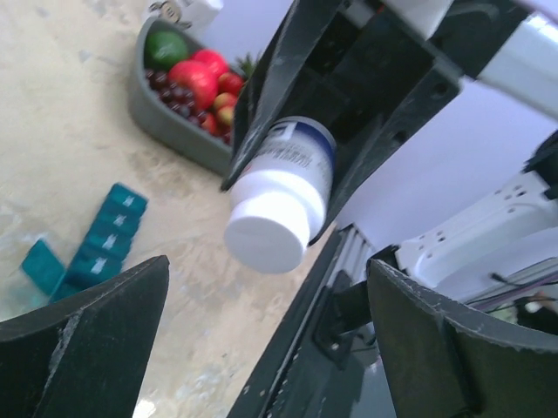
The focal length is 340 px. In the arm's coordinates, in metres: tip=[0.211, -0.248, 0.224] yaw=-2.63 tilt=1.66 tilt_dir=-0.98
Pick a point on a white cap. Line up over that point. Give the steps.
White cap: pixel (266, 231)
Spot straight below the gripper: (78, 403)
Offset right in the picture ~ -0.008 m (as if seen from straight overhead; perspective puts the point's pixel right of the landing spot)
Offset up in the picture ~ 0.011 m
Picture right, in the arm's axes = (cos(yaw), sin(yaw)) = (cos(-2.63), sin(-2.63)) = (-0.872, -0.490)
Picture up, in the arm's axes = (-sin(yaw), cos(yaw)) = (0.490, -0.872)
Move = offset right * picture right + offset up * picture up = -0.008 * (-0.872, -0.490) + 0.011 * (0.490, -0.872) = (0.012, -0.006) m
Target = tip + move = (0.211, -0.248) + (0.012, -0.006) = (0.223, -0.254) m
Length of the move = sqrt(0.012**2 + (-0.006)**2) = 0.013 m
Lined up before moving (within 0.02 m)? 0.013 < 0.02, so yes
